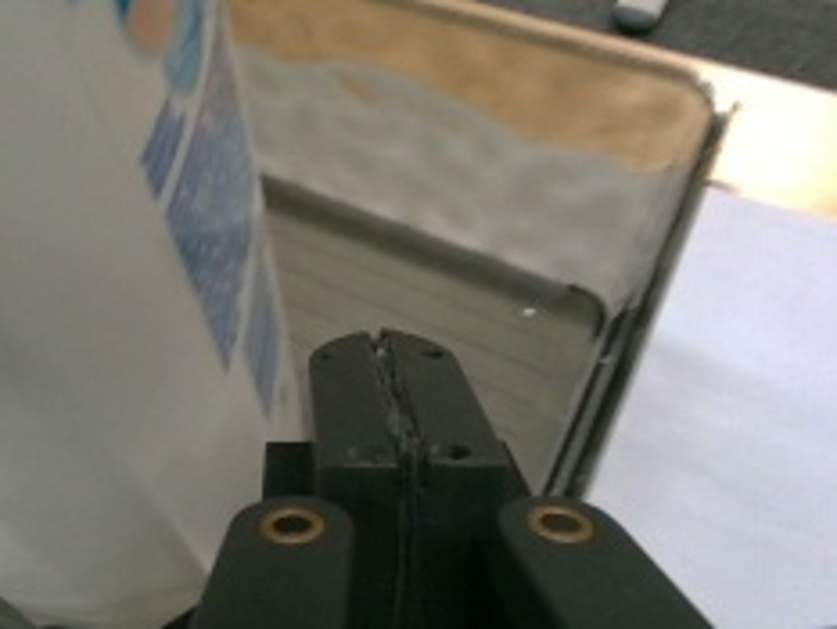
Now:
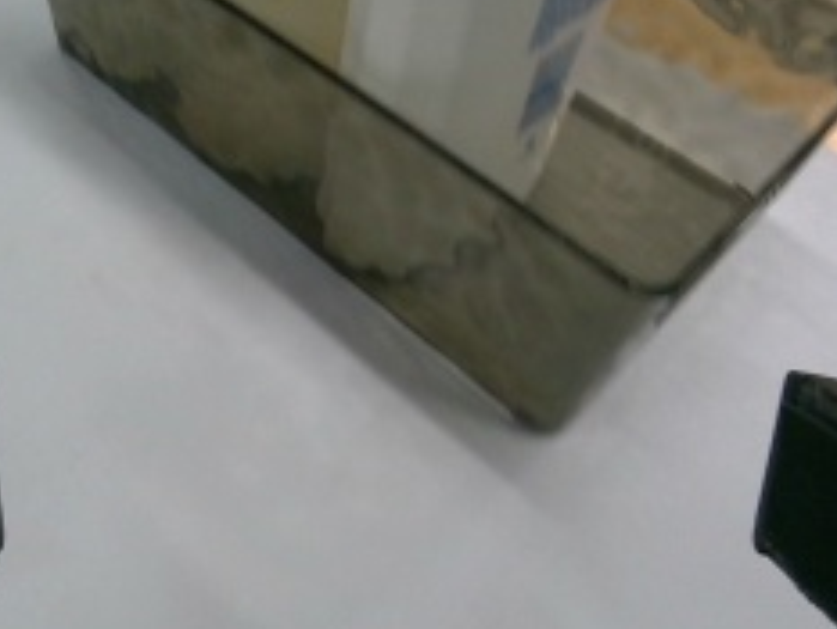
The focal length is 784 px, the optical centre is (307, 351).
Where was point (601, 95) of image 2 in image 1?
[365, 200]
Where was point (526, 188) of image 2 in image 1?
[276, 406]
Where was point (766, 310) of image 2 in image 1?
[658, 484]
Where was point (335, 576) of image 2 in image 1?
out of view
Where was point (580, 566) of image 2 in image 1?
out of view
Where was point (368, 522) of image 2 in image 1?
out of view
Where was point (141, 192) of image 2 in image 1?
out of view
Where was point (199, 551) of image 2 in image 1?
out of view
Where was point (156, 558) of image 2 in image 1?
out of view
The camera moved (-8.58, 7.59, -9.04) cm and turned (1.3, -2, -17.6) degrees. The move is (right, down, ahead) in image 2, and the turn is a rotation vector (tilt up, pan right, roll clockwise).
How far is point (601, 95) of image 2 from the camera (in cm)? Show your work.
Same point in image 1: (365, 200)
Lens distortion: small
Corrected for the turn = (365, 200) rotated by (-1.3, 2, 17.6) degrees = (432, 246)
Parallax in x = 432 - 601 = -169 px
Pixels from centre = 432 - 307 = 125 px
Depth = (focal length * move right - pixels from centre * move ahead) / parallax = (784 * (-8.58) - 125 * (-9.04)) / (-169) = (-6726.72 - (-1130)) / (-169) = -5596.72 / (-169) = 33.1 cm
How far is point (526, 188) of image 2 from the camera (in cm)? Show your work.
Same point in image 1: (276, 406)
Lens distortion: small
Corrected for the turn = (276, 406) rotated by (-1.3, 2, 17.6) degrees = (285, 416)
Parallax in x = 285 - 526 = -241 px
Pixels from centre = 285 - 307 = -22 px
Depth = (focal length * move right - pixels from centre * move ahead) / parallax = (784 * (-8.58) - (-22) * (-9.04)) / (-241) = (-6726.72 - 198.88) / (-241) = -6925.6 / (-241) = 28.7 cm
